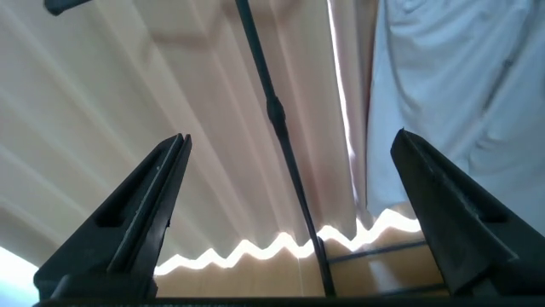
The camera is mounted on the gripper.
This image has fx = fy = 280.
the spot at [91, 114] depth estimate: 78.0 cm.
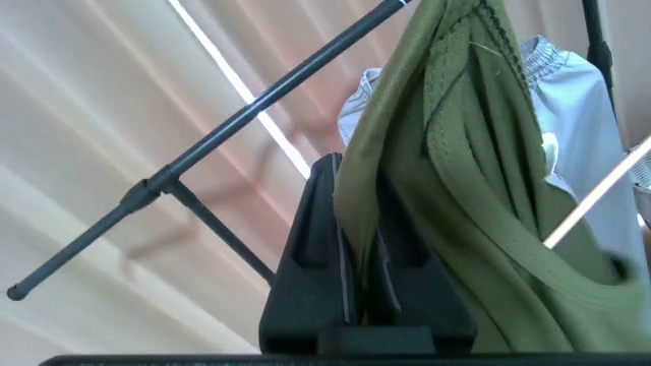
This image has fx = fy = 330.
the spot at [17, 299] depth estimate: 52.8 cm.
